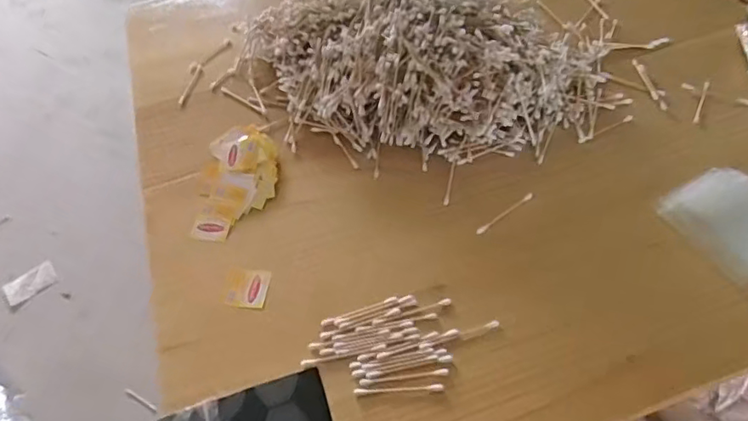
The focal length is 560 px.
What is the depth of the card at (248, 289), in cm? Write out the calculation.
Edge pixels: (226, 290), (268, 290)
Physical span ~ 4.0 cm
Span in the image = 268 - 226 = 42 px
Depth = focal length * physical span / span in the image = 560 * 4.0 / 42 = 53.3 cm
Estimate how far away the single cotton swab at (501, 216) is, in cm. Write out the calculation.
Edge pixels: (476, 234), (533, 194)
Physical span ~ 6.9 cm
Span in the image = sqrt((533 - 476)**2 + (234 - 194)**2) = 70 px
Depth = focal length * physical span / span in the image = 560 * 6.9 / 70 = 55.2 cm
